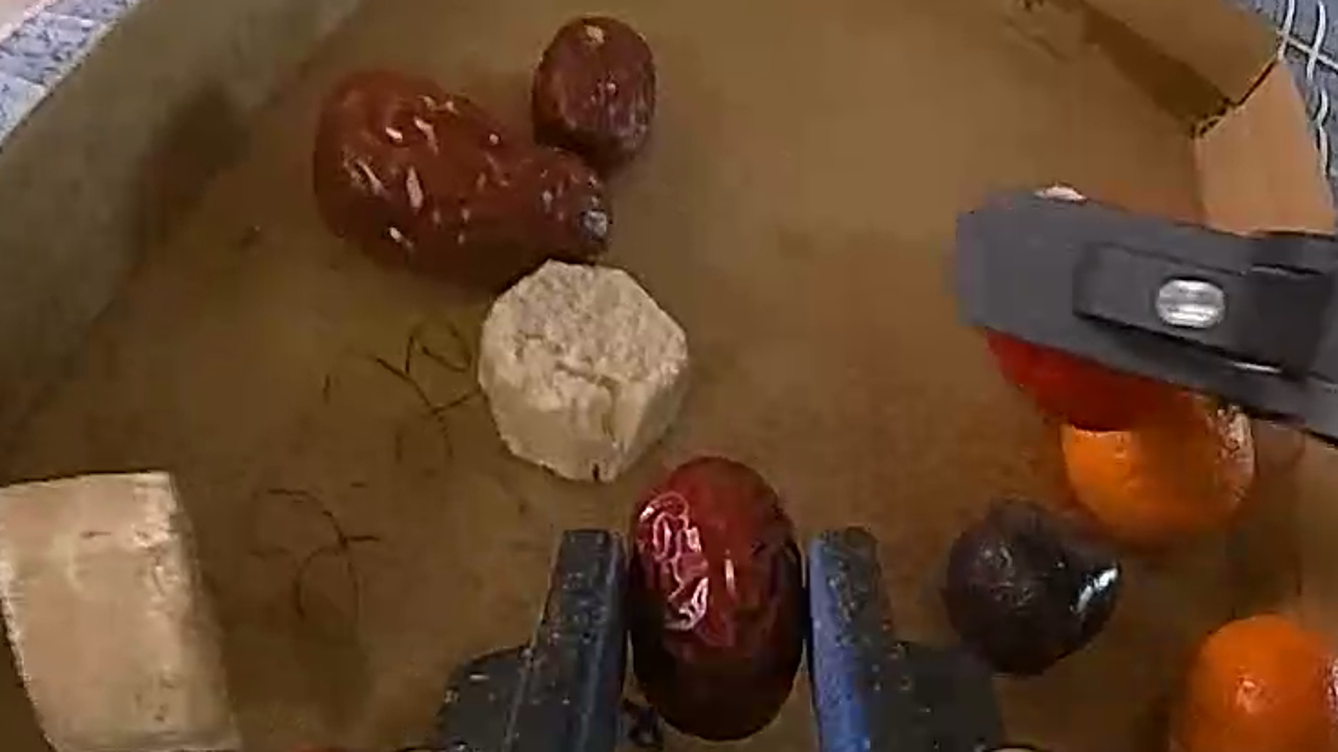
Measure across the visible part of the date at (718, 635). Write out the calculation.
Actual span: about 3.1 cm
Edge pixels: (718, 457), (718, 741)
Span in pixels = 741 - 457 = 284 px
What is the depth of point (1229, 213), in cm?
25.3
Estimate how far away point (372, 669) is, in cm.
12.3
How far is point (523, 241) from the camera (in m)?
0.15
